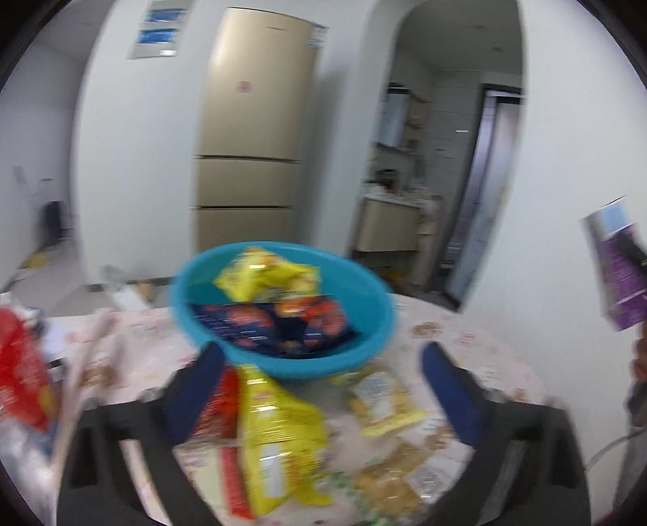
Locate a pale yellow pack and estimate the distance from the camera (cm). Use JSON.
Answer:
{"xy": [380, 397], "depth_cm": 26.9}

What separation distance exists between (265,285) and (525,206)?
69.8cm

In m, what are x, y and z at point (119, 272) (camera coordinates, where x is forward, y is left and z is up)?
(1.266, 1.385, 0.004)

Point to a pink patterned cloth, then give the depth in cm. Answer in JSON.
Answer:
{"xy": [477, 344], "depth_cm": 47.5}

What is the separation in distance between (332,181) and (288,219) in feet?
1.208

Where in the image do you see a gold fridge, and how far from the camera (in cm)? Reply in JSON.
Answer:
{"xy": [255, 134], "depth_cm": 101.7}

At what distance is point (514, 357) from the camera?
1.413 feet

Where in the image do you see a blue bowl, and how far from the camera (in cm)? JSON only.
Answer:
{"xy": [376, 324], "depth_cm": 35.0}

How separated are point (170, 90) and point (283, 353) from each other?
5.586 ft

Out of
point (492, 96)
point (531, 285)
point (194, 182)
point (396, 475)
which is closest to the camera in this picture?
point (396, 475)

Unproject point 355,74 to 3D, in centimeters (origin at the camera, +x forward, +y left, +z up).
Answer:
(111.1, -18.4, 116.9)

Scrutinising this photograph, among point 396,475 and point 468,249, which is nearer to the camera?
point 396,475

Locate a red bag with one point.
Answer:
[20,364]

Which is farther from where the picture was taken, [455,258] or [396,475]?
[455,258]

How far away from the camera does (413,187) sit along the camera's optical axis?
6.742 feet

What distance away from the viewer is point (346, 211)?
61.81 inches

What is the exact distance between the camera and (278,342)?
292mm

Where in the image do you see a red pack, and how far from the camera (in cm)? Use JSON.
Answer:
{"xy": [218, 409], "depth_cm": 20.2}

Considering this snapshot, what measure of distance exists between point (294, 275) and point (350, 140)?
125.6cm

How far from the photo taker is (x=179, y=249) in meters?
1.582

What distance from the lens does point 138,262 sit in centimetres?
144.7

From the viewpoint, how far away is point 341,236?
165.7 centimetres

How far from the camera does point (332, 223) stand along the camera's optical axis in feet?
5.155
